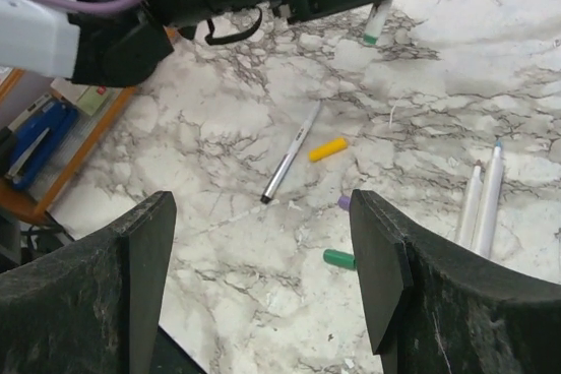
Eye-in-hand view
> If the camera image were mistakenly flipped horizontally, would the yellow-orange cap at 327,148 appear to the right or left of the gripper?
left
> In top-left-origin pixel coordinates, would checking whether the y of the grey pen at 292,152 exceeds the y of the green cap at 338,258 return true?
no
